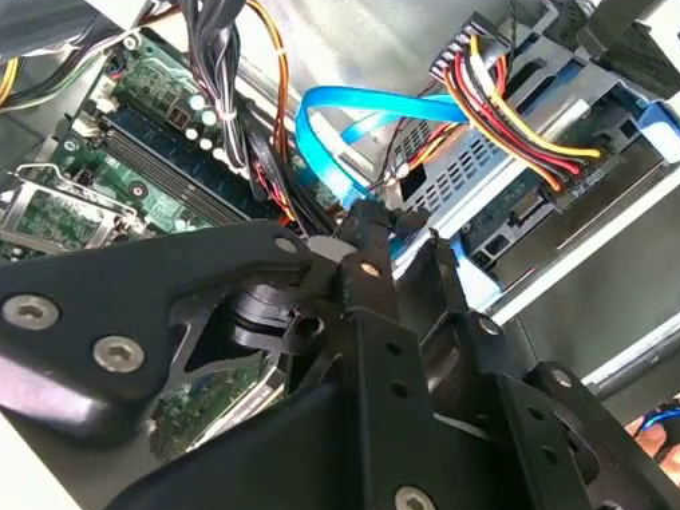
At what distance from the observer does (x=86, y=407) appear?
63 millimetres

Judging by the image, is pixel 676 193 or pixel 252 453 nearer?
pixel 252 453

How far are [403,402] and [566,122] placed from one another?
0.126 meters

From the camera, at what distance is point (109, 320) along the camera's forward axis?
7.3cm

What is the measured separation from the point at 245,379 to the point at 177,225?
0.340ft

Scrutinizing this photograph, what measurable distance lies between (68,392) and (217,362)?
0.040m

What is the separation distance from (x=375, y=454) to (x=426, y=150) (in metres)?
0.203

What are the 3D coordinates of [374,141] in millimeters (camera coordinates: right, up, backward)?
(20, 67, -317)

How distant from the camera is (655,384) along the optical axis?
0.188 m

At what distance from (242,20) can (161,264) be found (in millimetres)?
236

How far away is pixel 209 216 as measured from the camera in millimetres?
328

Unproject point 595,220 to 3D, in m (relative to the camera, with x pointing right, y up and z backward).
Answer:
(0.088, 0.012, -0.179)

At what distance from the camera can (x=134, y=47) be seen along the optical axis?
284 millimetres

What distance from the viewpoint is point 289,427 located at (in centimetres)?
7.3

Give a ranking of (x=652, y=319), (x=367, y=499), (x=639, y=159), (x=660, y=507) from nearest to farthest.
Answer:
(x=367, y=499), (x=660, y=507), (x=639, y=159), (x=652, y=319)

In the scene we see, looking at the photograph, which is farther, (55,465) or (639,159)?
(639,159)

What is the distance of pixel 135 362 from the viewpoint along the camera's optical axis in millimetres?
69

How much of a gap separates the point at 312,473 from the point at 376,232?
80 millimetres

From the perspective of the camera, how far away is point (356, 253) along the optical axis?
0.406 feet

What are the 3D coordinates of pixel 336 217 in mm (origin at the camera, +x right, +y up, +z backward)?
(-2, 19, -276)

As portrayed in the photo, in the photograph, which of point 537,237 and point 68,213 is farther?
point 68,213

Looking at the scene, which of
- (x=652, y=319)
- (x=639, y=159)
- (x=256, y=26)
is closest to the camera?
(x=639, y=159)

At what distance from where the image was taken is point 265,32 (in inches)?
11.43
